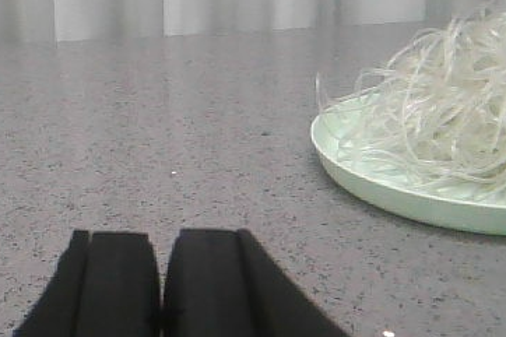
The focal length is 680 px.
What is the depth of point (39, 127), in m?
0.510
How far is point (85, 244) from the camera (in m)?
0.110
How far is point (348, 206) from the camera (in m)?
0.361
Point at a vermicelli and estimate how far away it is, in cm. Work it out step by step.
Position in the image: (496, 101)
Edge pixels: (463, 18), (463, 199)
Size in the image = 199 − 18 = 181 px
Real size ≈ 9.8 cm
Distance = focal length × real size ÷ size in the image = 680 × 9.8 ÷ 181 = 36.8 cm
